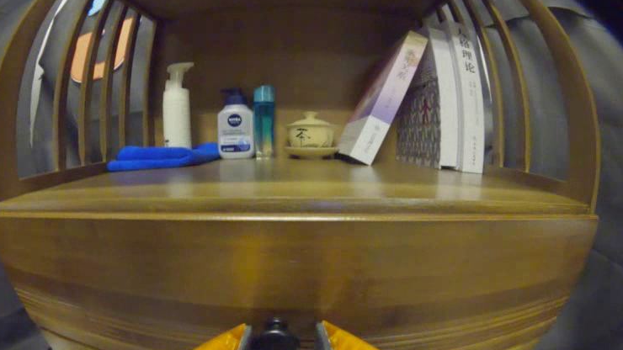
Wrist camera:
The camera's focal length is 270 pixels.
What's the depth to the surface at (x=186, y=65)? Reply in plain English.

About 37.9 centimeters.

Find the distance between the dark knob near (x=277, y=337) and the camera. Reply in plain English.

Maybe 10.8 centimeters.

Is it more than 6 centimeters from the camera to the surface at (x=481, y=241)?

yep

